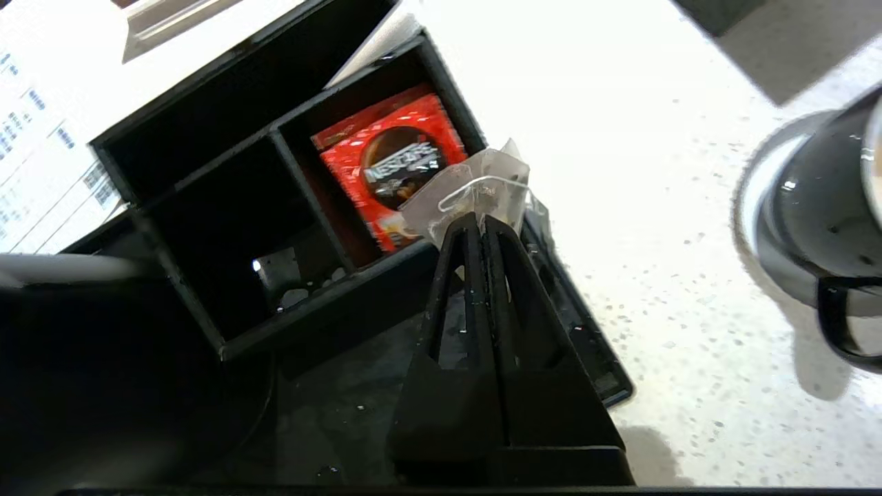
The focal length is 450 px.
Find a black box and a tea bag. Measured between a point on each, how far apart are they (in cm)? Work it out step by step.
Black box: at (207, 207), depth ≈ 23.1 cm
Tea bag: at (475, 192), depth ≈ 14.5 cm
Difference in the image plane ≈ 13.2 cm
Depth difference = 23.1 - 14.5 = 8.6 cm
Straight-line distance = sqrt(difference in the image plane^2 + depth difference^2) = sqrt(13.2^2 + 8.6^2) = 15.8 cm
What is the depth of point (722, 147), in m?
0.248
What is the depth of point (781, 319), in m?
0.237
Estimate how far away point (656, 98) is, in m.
0.258
